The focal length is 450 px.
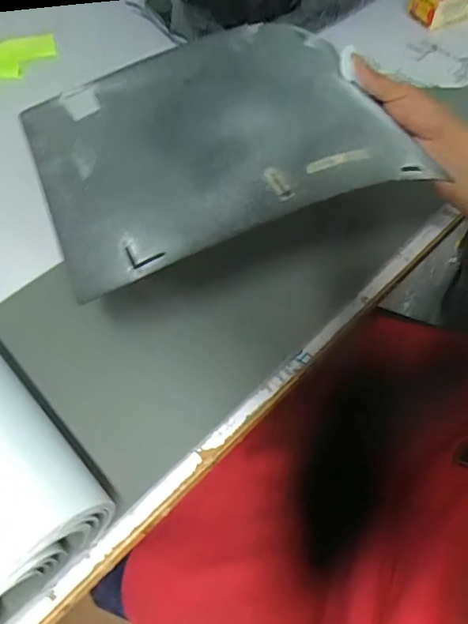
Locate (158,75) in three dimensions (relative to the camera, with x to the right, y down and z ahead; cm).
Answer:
(-6.9, -21.5, 41.3)

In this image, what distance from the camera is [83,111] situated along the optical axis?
0.415m

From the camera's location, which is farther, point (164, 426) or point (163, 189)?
point (164, 426)

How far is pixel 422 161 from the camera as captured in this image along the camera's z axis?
405 millimetres

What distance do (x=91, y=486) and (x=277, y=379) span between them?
19.0 centimetres

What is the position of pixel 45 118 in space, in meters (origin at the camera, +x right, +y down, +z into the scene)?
(-0.174, -0.179, 0.418)

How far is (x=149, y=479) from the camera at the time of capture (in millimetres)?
563

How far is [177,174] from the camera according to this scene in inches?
14.55

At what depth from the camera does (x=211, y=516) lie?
50.2 cm

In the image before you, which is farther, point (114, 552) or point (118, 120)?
point (118, 120)

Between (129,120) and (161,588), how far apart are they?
0.426 meters

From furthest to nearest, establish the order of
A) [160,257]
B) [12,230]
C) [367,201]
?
[12,230] > [367,201] > [160,257]

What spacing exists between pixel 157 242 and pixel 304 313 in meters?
0.250

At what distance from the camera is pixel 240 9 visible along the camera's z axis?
71.3 centimetres

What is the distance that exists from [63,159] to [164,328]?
202 millimetres

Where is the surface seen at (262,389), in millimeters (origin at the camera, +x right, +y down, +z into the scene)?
(27, 73, 431)

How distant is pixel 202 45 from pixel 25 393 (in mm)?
348

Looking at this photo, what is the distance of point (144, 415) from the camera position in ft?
1.821

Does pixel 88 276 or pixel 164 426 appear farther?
pixel 164 426

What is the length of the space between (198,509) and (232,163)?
0.373m

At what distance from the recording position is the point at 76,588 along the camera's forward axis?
356 millimetres

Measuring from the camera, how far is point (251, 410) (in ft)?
1.381

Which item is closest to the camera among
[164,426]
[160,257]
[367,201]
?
[160,257]
